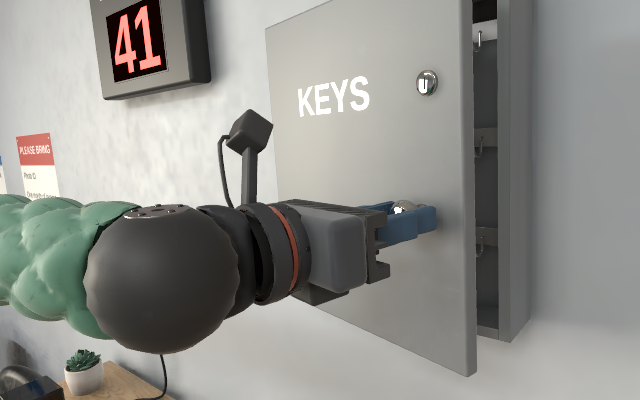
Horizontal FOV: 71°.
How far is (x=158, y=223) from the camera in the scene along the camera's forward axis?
0.804 ft

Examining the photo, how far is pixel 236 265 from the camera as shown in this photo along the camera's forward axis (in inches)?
10.68

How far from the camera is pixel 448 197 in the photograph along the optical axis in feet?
1.260

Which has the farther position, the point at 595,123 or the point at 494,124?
the point at 494,124

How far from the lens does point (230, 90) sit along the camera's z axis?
77.5 cm

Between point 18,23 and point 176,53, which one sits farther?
point 18,23

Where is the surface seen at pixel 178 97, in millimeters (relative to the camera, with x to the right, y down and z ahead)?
(-275, -199, 876)

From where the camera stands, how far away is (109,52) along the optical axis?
3.051 feet

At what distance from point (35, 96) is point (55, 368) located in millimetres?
974

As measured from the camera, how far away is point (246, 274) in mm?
291

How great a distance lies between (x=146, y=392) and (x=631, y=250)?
1.053 m

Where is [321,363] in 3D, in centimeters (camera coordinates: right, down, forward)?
(0.2, 26.8, 73.9)

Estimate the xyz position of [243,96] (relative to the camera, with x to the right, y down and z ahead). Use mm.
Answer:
(-128, -174, 756)

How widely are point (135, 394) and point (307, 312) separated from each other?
609mm

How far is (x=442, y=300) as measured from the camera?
40.6cm

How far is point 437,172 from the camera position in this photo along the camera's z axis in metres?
0.390

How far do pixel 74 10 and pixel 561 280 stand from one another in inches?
46.70

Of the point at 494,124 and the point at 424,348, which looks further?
the point at 494,124

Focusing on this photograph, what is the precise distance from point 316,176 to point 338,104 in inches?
3.69

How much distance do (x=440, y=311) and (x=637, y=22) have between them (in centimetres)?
31.5

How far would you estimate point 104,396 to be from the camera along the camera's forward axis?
108.0 cm

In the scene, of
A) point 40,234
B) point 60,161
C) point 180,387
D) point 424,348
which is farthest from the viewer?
point 60,161

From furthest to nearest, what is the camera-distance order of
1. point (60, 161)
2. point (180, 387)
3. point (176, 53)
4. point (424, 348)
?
point (60, 161)
point (180, 387)
point (176, 53)
point (424, 348)
